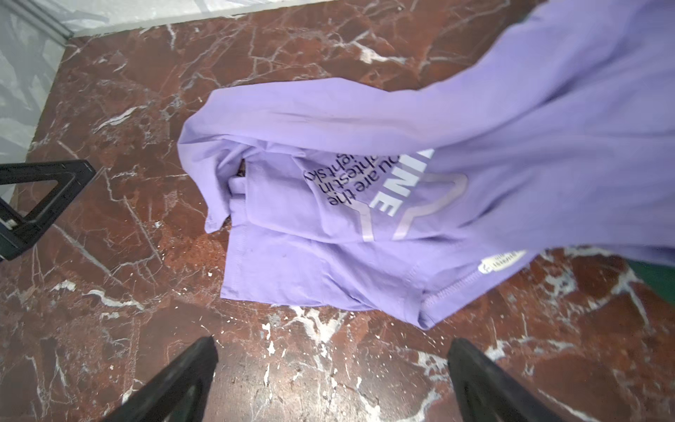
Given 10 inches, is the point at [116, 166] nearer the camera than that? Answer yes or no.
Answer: No
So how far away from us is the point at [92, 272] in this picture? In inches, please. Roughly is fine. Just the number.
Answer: 15
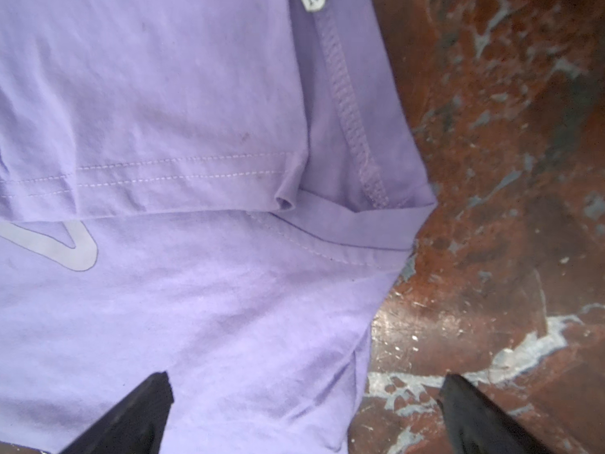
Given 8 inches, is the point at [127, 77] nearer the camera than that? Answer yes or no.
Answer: Yes
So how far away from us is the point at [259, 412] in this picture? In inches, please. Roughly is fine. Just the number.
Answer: 6
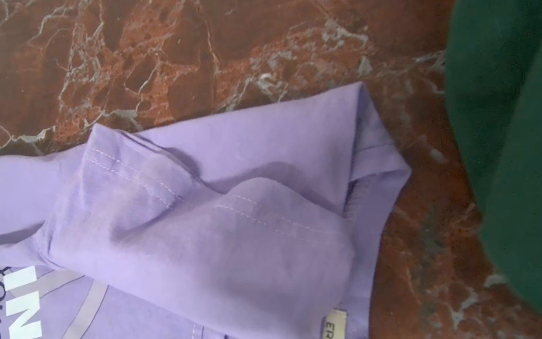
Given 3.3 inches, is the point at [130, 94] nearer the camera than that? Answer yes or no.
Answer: No
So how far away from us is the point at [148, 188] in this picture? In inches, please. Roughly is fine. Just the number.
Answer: 6
